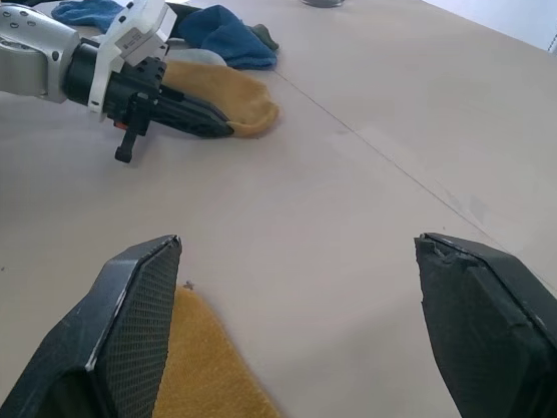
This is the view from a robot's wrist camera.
> Out of the point at 183,140 and the point at 128,183, which is closer in?
The point at 128,183
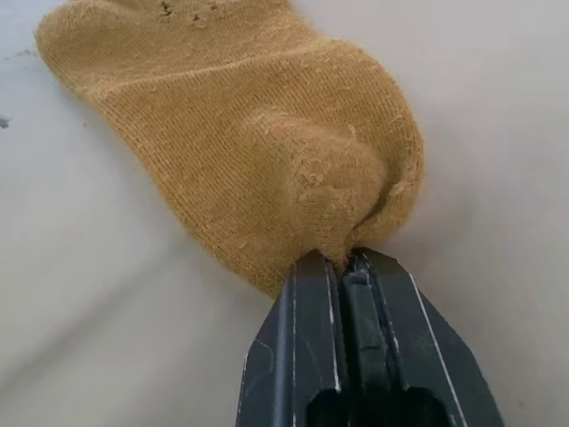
> Out of the point at 381,222 and the point at 136,58, which is closer in?
The point at 381,222
